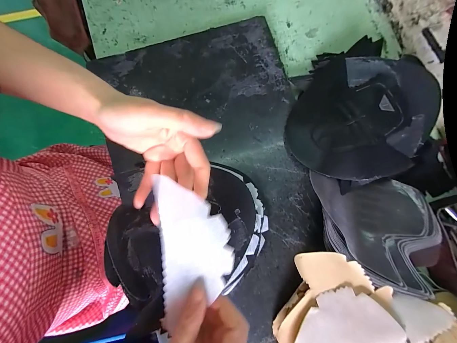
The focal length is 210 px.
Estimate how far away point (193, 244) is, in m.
0.185
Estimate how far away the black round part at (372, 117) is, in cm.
30.9
